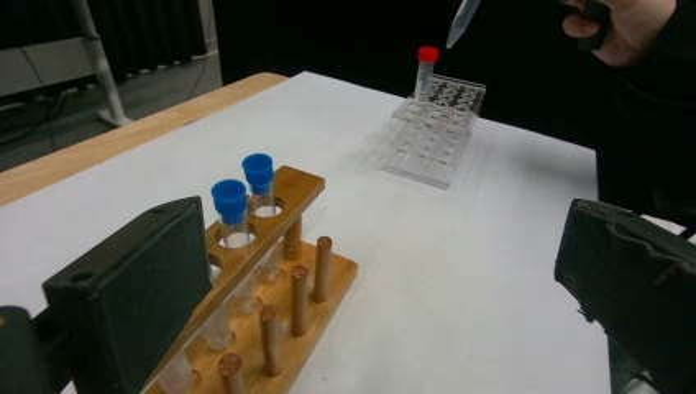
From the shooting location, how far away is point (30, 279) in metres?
0.26

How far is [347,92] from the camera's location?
2.007 ft

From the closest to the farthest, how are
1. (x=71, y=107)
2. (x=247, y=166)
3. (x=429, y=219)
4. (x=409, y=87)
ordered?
(x=247, y=166) → (x=429, y=219) → (x=409, y=87) → (x=71, y=107)

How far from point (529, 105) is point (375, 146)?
57.0 cm

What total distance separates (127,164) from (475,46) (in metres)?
0.82

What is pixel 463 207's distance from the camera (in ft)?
1.25

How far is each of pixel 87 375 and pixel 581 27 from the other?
1.501ft

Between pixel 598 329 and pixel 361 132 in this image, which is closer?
pixel 598 329

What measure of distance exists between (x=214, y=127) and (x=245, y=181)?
0.447 ft

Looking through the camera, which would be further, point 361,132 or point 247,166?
point 361,132

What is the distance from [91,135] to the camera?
1.61 metres

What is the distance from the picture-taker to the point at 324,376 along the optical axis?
0.23 m

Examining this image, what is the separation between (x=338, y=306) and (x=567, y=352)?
0.547ft

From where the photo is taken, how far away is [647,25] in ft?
1.06

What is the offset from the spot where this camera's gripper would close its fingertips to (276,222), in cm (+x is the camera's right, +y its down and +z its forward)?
(-5.2, 0.7, 9.8)

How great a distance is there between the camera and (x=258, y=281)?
258mm

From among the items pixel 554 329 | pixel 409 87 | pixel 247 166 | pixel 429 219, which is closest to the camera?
pixel 247 166

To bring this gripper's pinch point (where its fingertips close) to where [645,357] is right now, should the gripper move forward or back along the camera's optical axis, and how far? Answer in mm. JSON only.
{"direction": "back", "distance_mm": 47}

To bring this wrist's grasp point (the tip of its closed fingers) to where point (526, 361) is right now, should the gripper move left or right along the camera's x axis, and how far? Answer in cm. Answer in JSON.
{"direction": "right", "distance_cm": 11.4}

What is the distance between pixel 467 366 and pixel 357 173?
0.780 feet

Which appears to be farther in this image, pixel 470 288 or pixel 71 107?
pixel 71 107

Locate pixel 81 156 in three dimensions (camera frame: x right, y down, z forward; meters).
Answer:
(-0.326, -0.050, 0.432)

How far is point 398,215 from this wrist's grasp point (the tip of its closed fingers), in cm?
25.0

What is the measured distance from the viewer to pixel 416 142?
1.385ft

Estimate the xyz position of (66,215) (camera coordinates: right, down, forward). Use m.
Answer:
(-0.256, 0.016, 0.321)

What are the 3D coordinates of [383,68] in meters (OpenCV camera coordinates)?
(0.112, -0.412, 1.131)

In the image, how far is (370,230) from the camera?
33.9 cm
